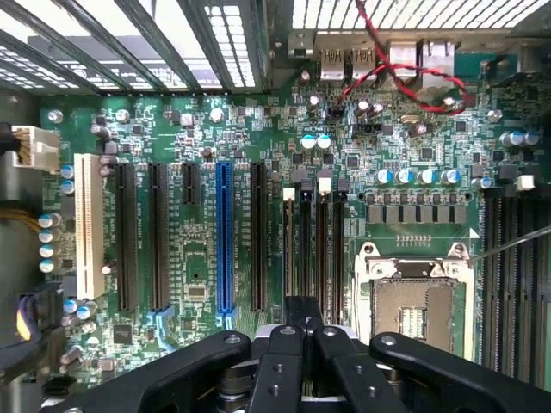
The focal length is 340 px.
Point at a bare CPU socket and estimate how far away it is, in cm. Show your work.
Pixel: (413, 310)
Edges: (369, 300), (473, 301)
Span in pixels = sqrt((473 - 369)**2 + (301 - 300)**2) = 104 px
Real span ~ 6.6 cm
Distance = focal length * real span / span in pixels = 340 * 6.6 / 104 = 21.6 cm
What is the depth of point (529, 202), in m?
0.204
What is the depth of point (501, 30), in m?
0.171
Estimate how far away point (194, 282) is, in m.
0.213
